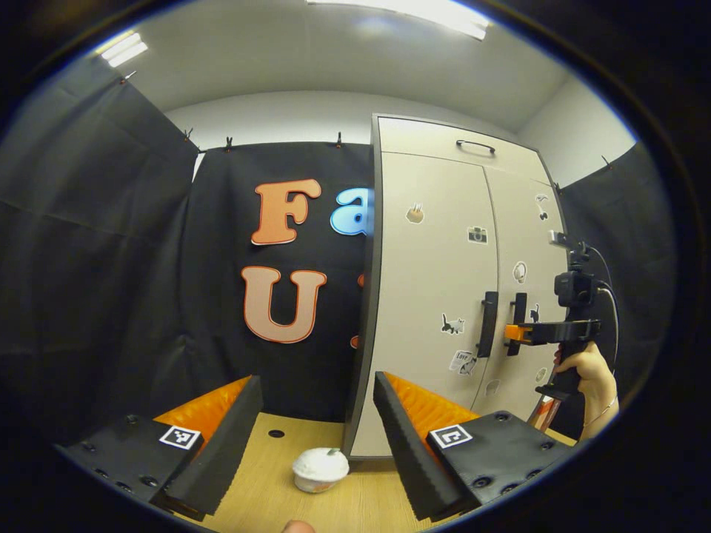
**Question:** Can you tell me whether the shoe cabinet at (435,296) or point (332,335) is closer to the camera?
**Answer:** the shoe cabinet at (435,296)

**Question:** So how far is the shoe cabinet at (435,296) from point (442,262)?
**Answer:** roughly 77 millimeters

**Question:** Depth order question: does point (250,366) come after point (442,262) going away from the camera? Write 1 for yes and 0 for no.
**Answer:** 1

